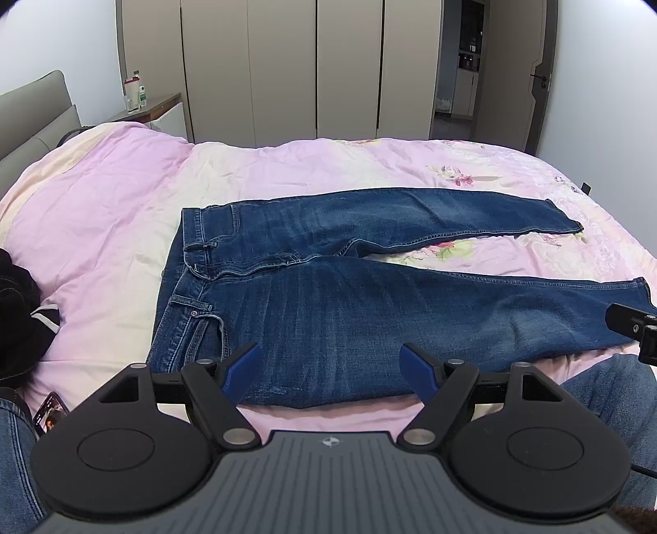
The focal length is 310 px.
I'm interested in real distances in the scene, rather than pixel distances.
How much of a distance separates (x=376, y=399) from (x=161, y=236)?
1.827 feet

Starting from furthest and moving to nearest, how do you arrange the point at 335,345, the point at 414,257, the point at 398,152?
the point at 398,152 → the point at 414,257 → the point at 335,345

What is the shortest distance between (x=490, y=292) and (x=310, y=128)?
2.028m

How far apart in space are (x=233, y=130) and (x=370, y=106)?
3.394 ft

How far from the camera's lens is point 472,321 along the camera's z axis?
415 mm

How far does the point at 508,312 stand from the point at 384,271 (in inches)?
8.45

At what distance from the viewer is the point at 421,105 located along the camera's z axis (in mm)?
2114

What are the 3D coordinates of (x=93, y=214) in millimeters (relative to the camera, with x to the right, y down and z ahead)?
(-583, -134, 570)

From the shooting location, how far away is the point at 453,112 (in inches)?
164.89

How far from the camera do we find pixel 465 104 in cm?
407.2

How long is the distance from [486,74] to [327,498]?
369.9 cm

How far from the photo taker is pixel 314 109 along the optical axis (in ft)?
6.624

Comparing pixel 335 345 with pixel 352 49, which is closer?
pixel 335 345

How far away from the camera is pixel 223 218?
0.623m

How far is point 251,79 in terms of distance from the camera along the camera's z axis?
5.847 feet

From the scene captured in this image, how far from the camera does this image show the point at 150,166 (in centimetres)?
79.3

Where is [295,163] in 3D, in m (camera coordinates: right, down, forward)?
(-0.123, -0.352, 0.973)

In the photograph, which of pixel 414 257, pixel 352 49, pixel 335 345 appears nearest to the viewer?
pixel 335 345

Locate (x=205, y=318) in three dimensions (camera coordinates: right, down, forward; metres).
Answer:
(-0.184, 0.071, 0.415)

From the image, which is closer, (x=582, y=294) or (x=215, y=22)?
(x=582, y=294)

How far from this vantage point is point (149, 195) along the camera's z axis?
70.2 cm

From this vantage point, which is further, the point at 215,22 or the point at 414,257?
the point at 215,22

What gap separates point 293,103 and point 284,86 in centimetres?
15.0
